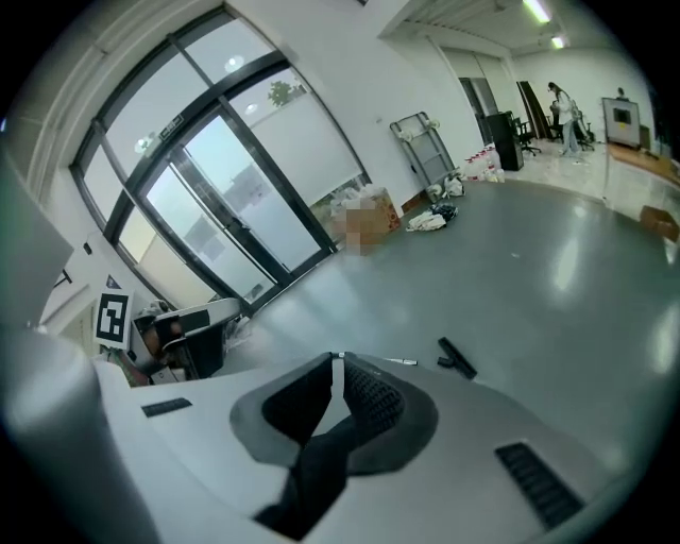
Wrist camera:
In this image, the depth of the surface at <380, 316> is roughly 42.7 inches.
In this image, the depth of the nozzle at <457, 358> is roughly 23.9 inches.
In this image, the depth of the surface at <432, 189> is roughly 67.6 inches.
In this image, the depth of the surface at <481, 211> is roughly 48.8 inches.
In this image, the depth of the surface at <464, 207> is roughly 56.5 inches.
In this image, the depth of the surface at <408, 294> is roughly 42.8 inches.
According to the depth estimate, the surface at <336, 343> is 43.8 inches from the camera.
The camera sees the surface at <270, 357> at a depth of 53.5 inches.
